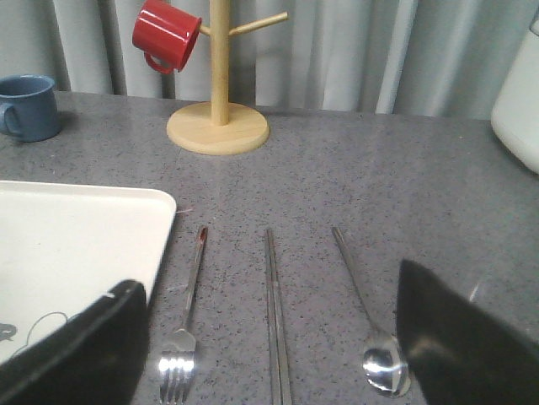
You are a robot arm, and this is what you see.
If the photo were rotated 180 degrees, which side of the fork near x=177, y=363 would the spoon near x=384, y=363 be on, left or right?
left

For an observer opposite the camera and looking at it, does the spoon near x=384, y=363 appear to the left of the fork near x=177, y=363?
yes

